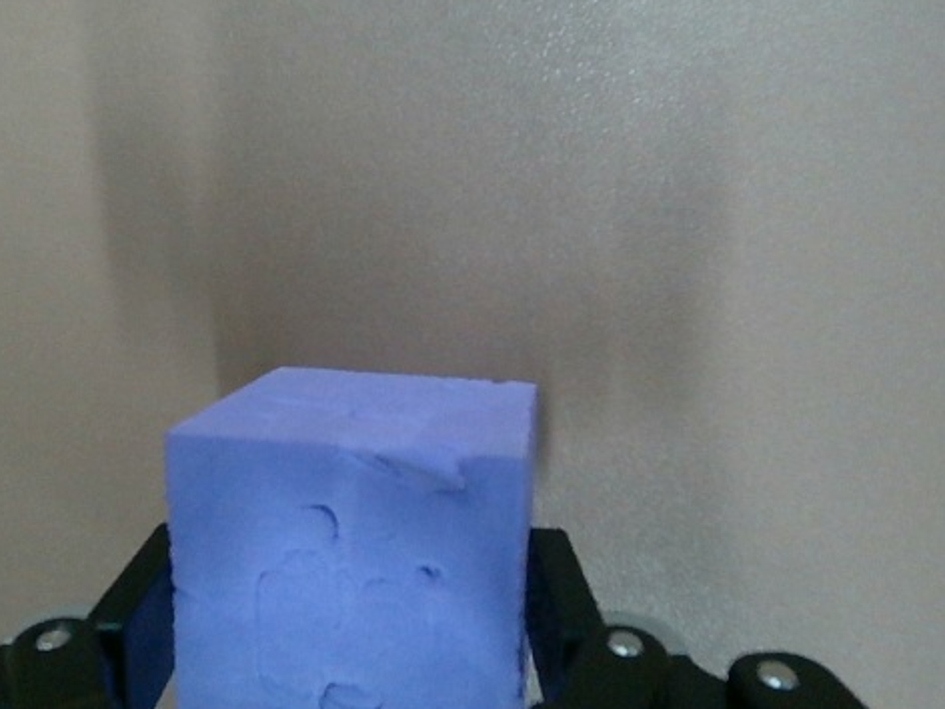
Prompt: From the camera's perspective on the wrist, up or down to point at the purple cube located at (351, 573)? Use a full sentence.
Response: In image space, the end effector points at the purple cube located at (351, 573) after moving up.

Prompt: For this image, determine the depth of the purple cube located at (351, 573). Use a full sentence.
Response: Seen from the camera, the purple cube located at (351, 573) lies at a depth of 13.1 cm.

